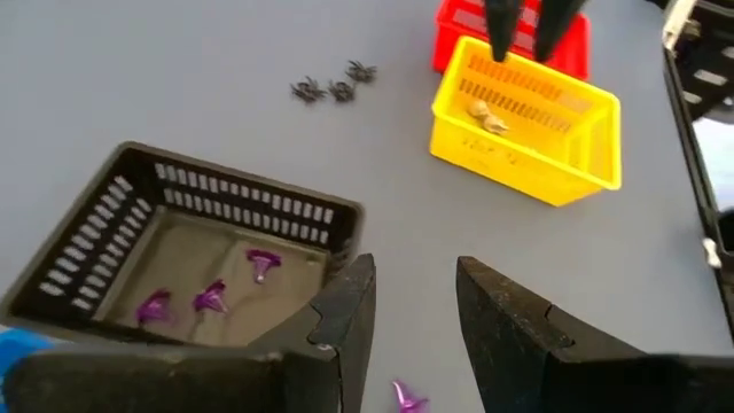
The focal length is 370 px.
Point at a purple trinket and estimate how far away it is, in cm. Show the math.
Pixel: (264, 258)
Endpoints: (263, 251), (263, 280)
Size in pixels = 280 - 251 = 29 px
Real size: about 2.0 cm
Depth = focal length * real size / size in pixels = 370 * 2.0 / 29 = 25.5 cm
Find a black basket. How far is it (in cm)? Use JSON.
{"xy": [149, 178], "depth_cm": 23.8}
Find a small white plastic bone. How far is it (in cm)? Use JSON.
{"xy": [709, 246], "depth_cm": 33.4}
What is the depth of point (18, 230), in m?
0.240
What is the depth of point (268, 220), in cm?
25.4
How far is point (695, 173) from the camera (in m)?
0.386
